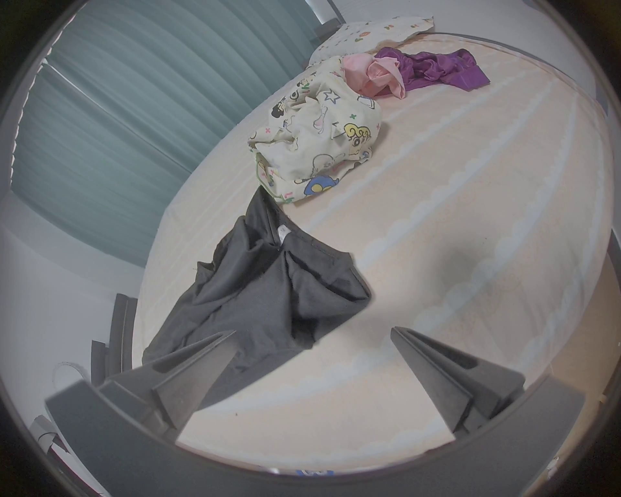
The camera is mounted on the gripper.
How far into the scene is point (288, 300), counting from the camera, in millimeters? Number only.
147
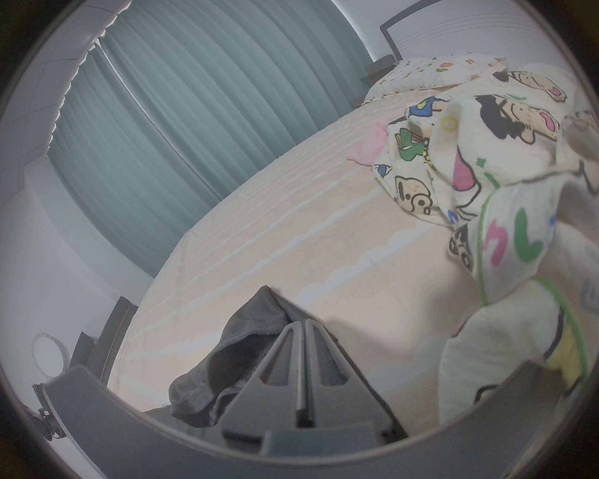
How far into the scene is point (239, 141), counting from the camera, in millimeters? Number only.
1093
